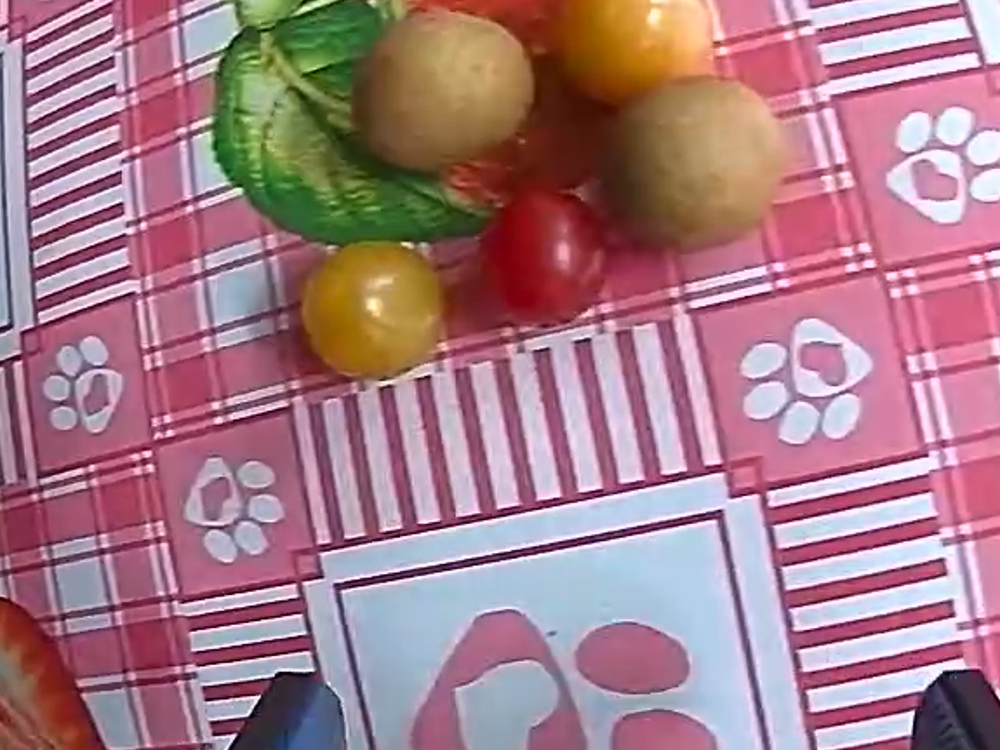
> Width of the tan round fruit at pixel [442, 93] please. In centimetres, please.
Approximately 2.7 cm.
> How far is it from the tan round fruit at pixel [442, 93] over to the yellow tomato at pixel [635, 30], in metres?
Approximately 0.029 m.
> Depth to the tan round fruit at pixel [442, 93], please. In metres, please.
Approximately 0.149 m.
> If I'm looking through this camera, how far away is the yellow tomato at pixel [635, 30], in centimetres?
Approximately 14.7 cm.
